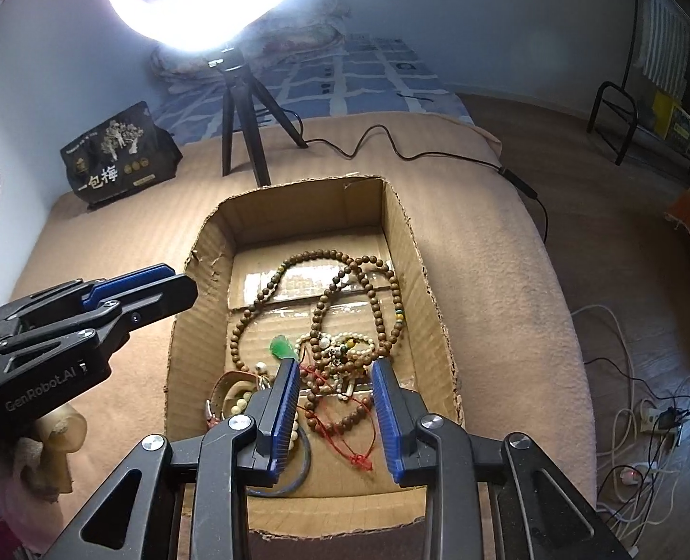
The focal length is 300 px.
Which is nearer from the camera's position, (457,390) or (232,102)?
(457,390)

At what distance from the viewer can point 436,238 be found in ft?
0.943

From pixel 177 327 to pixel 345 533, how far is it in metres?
0.172

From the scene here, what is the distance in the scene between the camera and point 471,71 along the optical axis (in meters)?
1.174

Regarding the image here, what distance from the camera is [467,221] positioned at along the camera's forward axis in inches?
11.78

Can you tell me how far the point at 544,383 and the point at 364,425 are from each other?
15.6 centimetres

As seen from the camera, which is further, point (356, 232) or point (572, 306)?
point (572, 306)

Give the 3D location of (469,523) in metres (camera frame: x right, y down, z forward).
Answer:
(0.026, 0.049, 0.040)

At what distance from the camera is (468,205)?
31.4 centimetres

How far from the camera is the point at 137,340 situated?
0.249 metres

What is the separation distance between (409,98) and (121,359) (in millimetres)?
666

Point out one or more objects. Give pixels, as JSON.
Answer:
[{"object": "red cord", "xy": [342, 432]}, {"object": "small pale bead string", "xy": [337, 344]}]

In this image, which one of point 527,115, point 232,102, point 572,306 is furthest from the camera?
point 527,115

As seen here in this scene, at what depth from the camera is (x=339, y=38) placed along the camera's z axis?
77.0 cm

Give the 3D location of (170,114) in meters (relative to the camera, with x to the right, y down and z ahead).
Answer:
(-0.538, -0.526, 0.697)

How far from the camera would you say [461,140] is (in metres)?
0.401

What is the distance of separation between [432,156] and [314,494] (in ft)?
1.346

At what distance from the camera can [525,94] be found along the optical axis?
3.945ft
